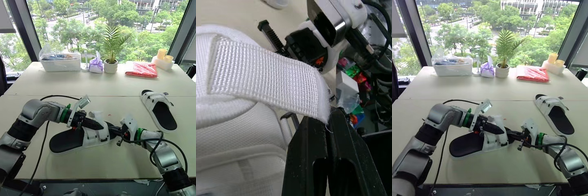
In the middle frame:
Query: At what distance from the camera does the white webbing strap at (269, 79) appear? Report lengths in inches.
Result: It's about 2.7 in away.
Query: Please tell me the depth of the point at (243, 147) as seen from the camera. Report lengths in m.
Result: Approximately 0.121 m.
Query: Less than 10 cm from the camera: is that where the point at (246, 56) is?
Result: yes
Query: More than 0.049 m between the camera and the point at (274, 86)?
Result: yes
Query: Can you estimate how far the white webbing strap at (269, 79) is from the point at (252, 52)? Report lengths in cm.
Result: It comes to 1.4 cm.
